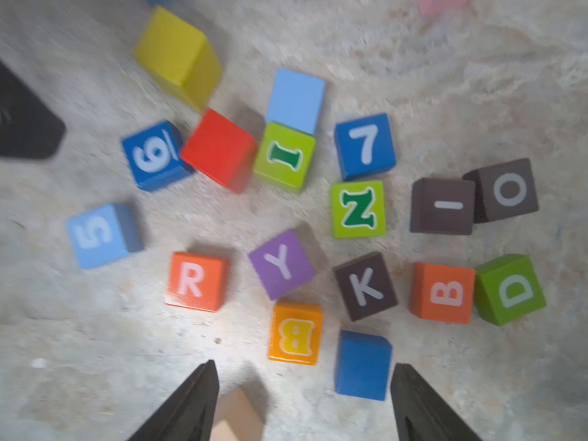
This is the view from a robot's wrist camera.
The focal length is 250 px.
Should the camera pan left to bring the block at column 102, row 232 to the centre of the shot? Yes.
If this picture were rotated 180 degrees, would the block at column 102, row 232 end up to the left or right of the plain red cube at column 219, row 150? Right.
